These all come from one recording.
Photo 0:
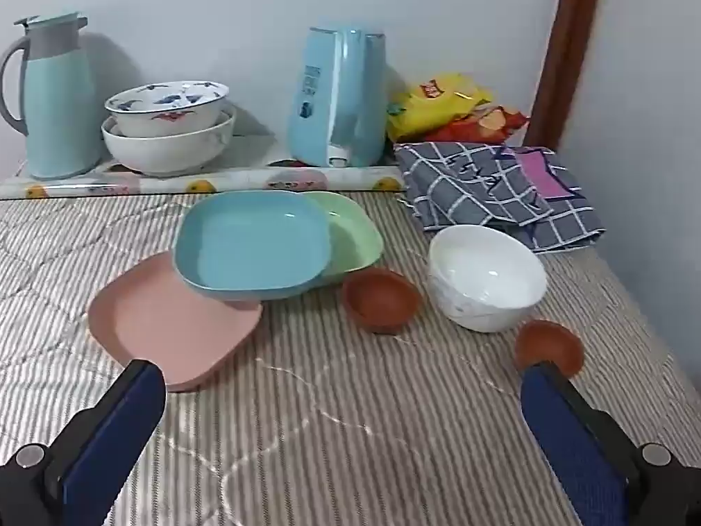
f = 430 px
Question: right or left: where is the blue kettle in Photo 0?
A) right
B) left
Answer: B

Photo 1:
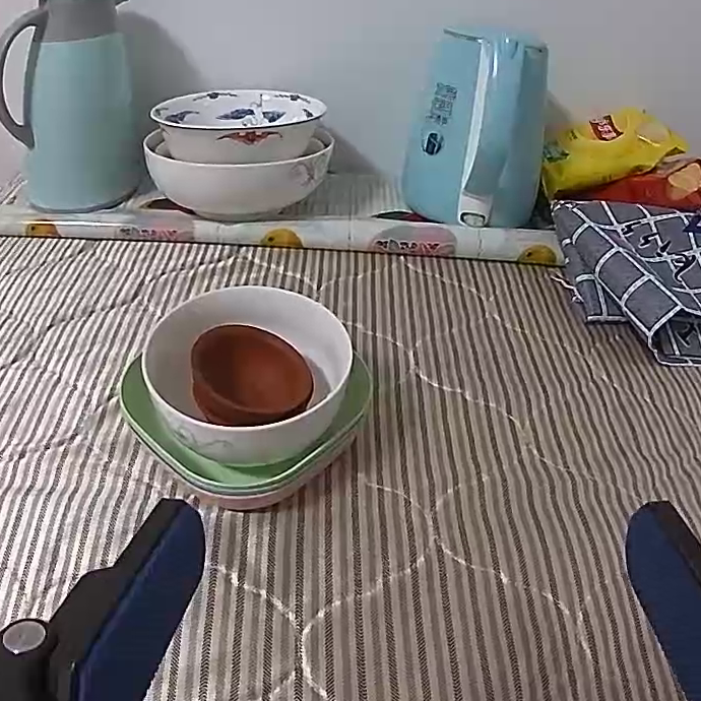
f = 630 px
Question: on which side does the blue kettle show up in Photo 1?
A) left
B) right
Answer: B

